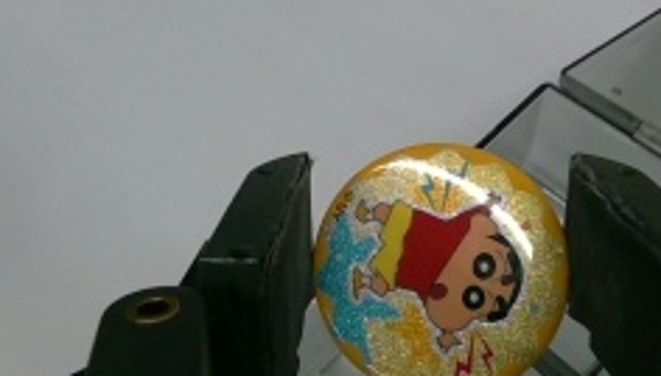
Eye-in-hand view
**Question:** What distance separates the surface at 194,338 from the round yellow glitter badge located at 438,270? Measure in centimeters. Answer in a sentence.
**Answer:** Taking depth into account, the surface at 194,338 and the round yellow glitter badge located at 438,270 are 3.9 cm apart.

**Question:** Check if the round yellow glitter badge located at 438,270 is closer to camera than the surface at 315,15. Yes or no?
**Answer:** Yes

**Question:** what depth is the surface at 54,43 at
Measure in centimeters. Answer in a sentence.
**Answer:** The depth of the surface at 54,43 is 28.7 cm.

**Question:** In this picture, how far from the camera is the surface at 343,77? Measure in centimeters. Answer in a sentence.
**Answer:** The z-distance from the camera to the surface at 343,77 is 25.5 cm.

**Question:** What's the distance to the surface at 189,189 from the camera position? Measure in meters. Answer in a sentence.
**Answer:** Relative to the camera, the surface at 189,189 sits at a depth of 0.233 m.

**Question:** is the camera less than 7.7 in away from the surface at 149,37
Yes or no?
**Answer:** No

